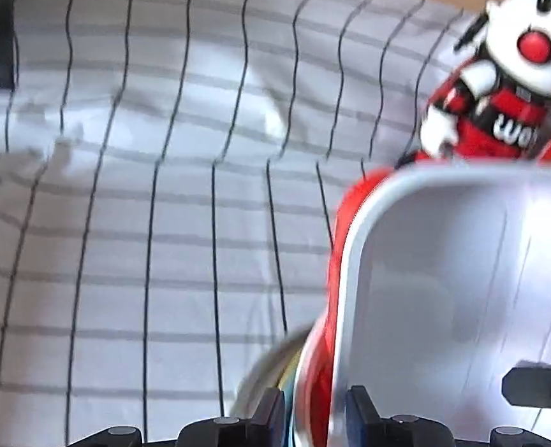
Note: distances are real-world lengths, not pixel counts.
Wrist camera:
From the spot at pixel (x=535, y=79), how far is the spot at pixel (x=534, y=208)? Tell me briefly.
Somewhere around 0.206 metres.
How much more distant than the spot at pixel (x=472, y=260) is the spot at pixel (x=14, y=428)? Answer in a sentence.
I'd say 0.059 metres.
distance from camera to the spot at pixel (x=256, y=311)? Tell me briefly.
Roughly 0.326 metres.
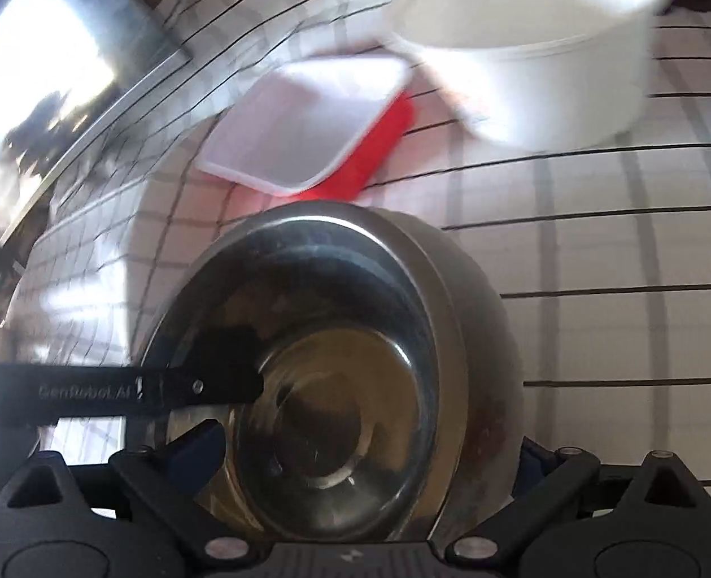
From the spot at pixel (x=631, y=358), how far is the spot at pixel (x=222, y=337)? Tell me briefly.
Somewhere around 0.165 metres.
distance from camera to the spot at pixel (x=678, y=295)? Tell me briefly.
Roughly 0.136 metres.
